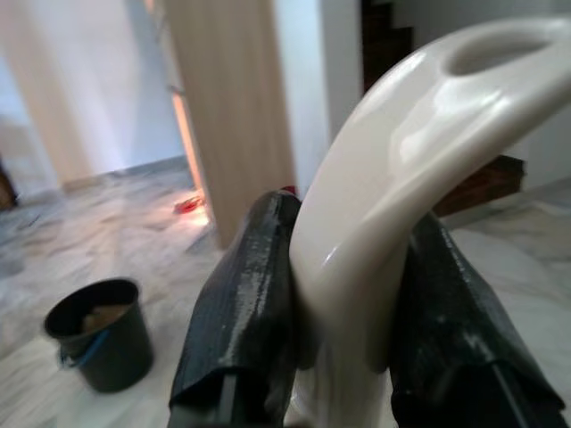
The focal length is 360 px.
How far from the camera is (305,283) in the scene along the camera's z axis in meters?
0.062

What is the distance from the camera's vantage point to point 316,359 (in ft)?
0.226

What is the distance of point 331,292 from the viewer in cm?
6.0

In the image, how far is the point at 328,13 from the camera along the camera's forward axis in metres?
0.965

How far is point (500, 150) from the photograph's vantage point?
0.259ft

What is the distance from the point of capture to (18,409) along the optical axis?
3.224 feet

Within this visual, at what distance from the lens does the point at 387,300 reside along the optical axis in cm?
6.2

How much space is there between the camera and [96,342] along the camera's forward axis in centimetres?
87.6
